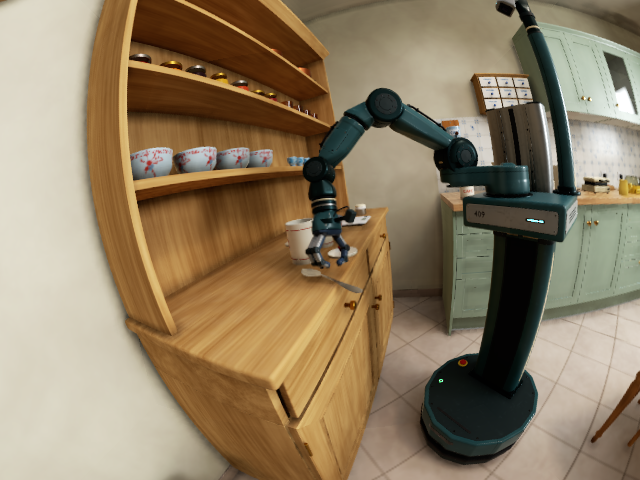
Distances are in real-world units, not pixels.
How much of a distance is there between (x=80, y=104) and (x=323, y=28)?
6.990 ft

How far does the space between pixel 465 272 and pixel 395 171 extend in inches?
37.76

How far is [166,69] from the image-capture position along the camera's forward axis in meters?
0.379

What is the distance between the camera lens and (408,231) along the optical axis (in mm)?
1920

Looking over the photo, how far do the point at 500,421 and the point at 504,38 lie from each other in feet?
8.433

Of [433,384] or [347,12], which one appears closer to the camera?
[433,384]

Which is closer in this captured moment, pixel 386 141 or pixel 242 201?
pixel 242 201

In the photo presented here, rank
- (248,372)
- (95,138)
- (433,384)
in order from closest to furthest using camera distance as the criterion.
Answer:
(248,372) < (95,138) < (433,384)

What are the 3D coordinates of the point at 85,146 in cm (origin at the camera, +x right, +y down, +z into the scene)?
(-60.4, -24.1, 38.1)

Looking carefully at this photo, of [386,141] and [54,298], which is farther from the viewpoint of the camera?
[386,141]

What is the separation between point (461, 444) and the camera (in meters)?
0.534

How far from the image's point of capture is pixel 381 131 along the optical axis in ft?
5.794

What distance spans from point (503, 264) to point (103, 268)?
1181mm

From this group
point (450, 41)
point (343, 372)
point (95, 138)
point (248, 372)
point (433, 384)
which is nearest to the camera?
point (248, 372)

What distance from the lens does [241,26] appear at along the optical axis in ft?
2.709

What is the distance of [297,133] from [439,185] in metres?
1.146

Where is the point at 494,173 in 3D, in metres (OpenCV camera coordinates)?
(0.421, -0.161, 0.465)

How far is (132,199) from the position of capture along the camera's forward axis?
0.340 metres

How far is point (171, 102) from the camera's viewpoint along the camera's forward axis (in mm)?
537

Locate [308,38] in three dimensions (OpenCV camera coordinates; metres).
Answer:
(-0.069, -1.209, 1.104)

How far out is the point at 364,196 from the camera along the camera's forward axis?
6.477 ft

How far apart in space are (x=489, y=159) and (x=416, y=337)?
4.796ft

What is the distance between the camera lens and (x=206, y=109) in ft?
2.248
